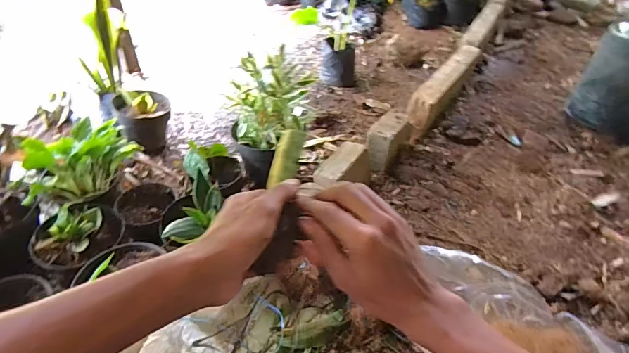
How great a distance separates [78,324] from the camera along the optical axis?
0.25m

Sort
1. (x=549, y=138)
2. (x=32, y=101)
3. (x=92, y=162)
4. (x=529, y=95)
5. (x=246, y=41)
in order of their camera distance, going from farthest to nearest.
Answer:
1. (x=246, y=41)
2. (x=529, y=95)
3. (x=549, y=138)
4. (x=32, y=101)
5. (x=92, y=162)

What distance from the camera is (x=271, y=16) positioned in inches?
93.94

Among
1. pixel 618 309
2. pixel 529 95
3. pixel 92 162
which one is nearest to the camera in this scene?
pixel 618 309

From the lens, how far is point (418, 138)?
141.7 cm

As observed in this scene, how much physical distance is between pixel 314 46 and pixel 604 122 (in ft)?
4.12

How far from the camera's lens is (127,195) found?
101.7 centimetres

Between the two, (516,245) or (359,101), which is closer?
(516,245)

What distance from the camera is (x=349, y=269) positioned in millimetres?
329

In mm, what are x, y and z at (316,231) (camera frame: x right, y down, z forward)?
(1, 47, 338)

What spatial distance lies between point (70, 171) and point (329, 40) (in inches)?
42.81

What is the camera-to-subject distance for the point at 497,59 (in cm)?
201.4

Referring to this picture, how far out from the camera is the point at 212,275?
0.29 metres

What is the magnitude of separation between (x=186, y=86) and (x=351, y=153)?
101.6 cm

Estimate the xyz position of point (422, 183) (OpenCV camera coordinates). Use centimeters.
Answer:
(33.2, 2.1, 122.3)

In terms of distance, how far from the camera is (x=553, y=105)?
163.3 centimetres

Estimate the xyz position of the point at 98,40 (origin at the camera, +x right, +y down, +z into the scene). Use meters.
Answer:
(-0.670, -0.423, 1.237)

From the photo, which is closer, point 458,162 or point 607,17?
point 458,162

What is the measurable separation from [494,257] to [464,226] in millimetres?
117

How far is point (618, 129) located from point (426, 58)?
2.931ft

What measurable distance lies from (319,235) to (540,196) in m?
1.12

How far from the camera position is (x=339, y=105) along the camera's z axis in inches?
63.57

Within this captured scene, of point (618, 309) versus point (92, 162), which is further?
point (92, 162)
